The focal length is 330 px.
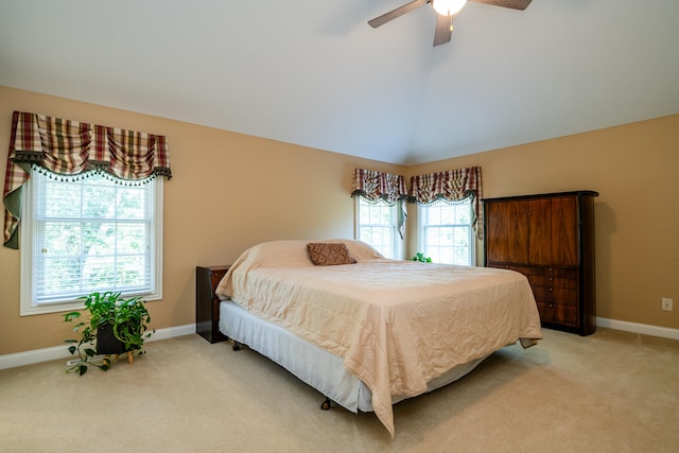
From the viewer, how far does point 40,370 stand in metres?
2.74

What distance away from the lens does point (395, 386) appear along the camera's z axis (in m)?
1.82

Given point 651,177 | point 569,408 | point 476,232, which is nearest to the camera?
point 569,408

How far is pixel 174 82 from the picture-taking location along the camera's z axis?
324 cm

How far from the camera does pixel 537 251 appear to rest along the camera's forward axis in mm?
4000

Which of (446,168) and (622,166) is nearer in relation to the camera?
(622,166)

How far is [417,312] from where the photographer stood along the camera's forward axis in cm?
202

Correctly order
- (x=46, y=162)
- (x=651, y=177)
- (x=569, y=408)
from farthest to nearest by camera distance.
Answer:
(x=651, y=177)
(x=46, y=162)
(x=569, y=408)

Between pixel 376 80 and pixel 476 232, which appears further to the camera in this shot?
pixel 476 232

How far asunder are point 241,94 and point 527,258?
3.86 m

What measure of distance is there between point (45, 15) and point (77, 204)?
60.3 inches

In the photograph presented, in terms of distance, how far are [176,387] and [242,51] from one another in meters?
2.93

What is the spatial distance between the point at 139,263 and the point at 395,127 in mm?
3730

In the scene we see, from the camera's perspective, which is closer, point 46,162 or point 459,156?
point 46,162

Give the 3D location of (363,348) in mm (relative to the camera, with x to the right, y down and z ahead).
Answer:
(132, 673, 1841)

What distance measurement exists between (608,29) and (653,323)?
3095 millimetres

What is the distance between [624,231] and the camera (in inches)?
152

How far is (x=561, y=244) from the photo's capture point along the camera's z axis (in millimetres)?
3799

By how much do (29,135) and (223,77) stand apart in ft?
5.62

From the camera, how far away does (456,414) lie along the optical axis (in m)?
2.10

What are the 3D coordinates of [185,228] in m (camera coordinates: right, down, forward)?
(-1.71, 0.02, 3.71)

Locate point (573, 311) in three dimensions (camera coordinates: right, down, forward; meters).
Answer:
(2.59, 0.94, 3.70)

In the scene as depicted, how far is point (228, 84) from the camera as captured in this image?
3.44 meters
